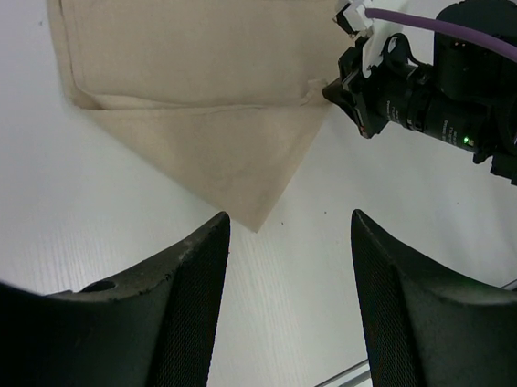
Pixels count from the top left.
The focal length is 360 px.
Input: Give the horizontal offset in the image from the fingertips to the tan-beige woven cloth napkin at 205,78.
Output: Relative to the jaws, the side-to-side position of the tan-beige woven cloth napkin at 205,78 is 0.105 metres left.
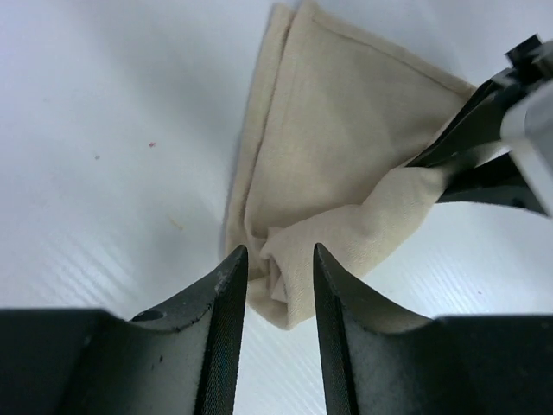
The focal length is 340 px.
Input: Give the horizontal offset in the image from the fingertips to the tan-beige woven cloth napkin at 344,105.
Output: Relative to the jaws, the side-to-side position of the tan-beige woven cloth napkin at 344,105 is 0.046 metres right.
